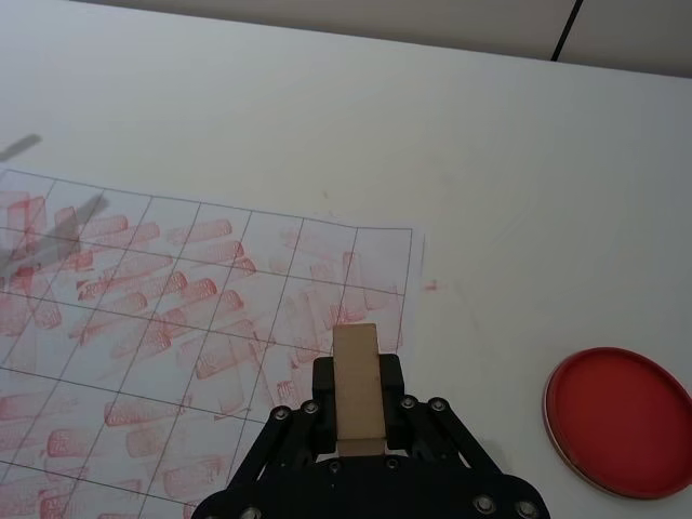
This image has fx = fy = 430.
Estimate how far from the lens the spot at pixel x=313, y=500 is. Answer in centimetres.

9.9 centimetres

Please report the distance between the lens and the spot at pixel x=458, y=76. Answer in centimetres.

31.5 centimetres

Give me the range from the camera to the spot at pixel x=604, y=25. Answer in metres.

0.312 metres

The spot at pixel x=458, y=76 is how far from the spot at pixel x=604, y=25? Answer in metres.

0.114 metres

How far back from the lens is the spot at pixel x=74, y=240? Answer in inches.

9.9 inches

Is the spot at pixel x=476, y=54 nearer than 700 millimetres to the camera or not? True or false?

true

